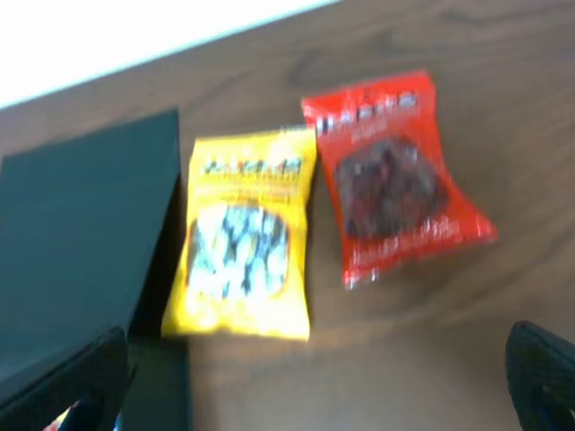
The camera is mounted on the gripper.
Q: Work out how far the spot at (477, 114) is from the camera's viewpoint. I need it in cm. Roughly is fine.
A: around 32cm
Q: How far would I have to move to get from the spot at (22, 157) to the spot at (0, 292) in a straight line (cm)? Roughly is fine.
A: around 19cm
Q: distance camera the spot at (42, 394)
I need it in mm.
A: around 72mm
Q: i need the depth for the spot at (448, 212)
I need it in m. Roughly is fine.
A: around 0.27m
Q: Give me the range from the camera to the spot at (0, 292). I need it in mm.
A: around 298mm
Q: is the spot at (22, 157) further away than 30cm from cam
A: yes
